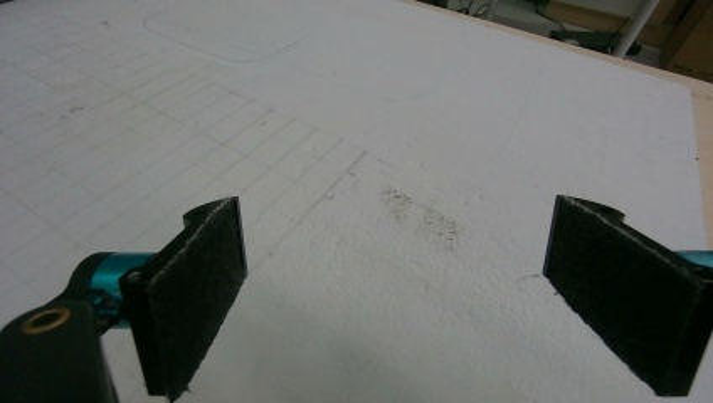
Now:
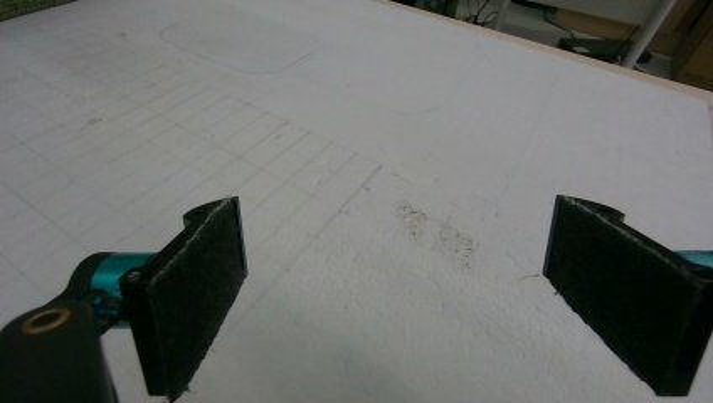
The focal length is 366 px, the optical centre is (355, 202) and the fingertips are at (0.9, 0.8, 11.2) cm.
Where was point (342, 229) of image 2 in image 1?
[326, 213]
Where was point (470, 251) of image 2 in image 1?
[453, 234]
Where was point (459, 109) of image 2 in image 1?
[445, 96]
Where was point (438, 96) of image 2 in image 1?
[424, 83]
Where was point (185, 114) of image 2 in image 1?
[168, 102]
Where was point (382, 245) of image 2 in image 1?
[366, 229]
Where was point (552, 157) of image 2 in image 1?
[537, 142]
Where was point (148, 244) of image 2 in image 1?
[130, 231]
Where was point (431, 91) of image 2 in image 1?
[417, 78]
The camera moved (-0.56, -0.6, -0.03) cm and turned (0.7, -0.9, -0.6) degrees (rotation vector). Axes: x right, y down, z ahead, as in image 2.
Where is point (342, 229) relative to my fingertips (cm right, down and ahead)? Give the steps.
In image 1: (326, 213)
Lens distortion: small, but there's too little parallax to triangulate reliably
Depth ≈ 20.0 cm
Right of the camera = (x − centre x) × depth / focal length = (342 − 355) × 20.0 / 366 = -0.7 cm
Down from the camera = (y − centre y) × depth / focal length = (229 − 202) × 20.0 / 366 = 1.5 cm
From the fingertips = (right, down, depth) − fingertips = (-0.7, 1.5, 20.0) − (0.9, 0.8, 11.2) = (-1.6, 0.7, 8.8) cm
Between the fingers? no
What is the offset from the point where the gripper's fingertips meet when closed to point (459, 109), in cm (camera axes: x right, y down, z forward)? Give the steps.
In image 1: (445, 96)
Lens distortion: small
Corrected for the turn = (445, 96) rotated by (-0.7, 0.9, 0.6) degrees = (452, 101)
Parallax in y = 101 − 109 = -8 px, too small to triangulate
Depth ≈ 28.9 cm
Right of the camera = (x − centre x) × depth / focal length = (459 − 355) × 28.9 / 366 = 8.2 cm
Down from the camera = (y − centre y) × depth / focal length = (109 − 202) × 28.9 / 366 = -7.3 cm
From the fingertips = (right, down, depth) − fingertips = (8.2, -7.3, 28.9) − (0.9, 0.8, 11.2) = (7.3, -8.1, 17.7) cm
Between the fingers? no
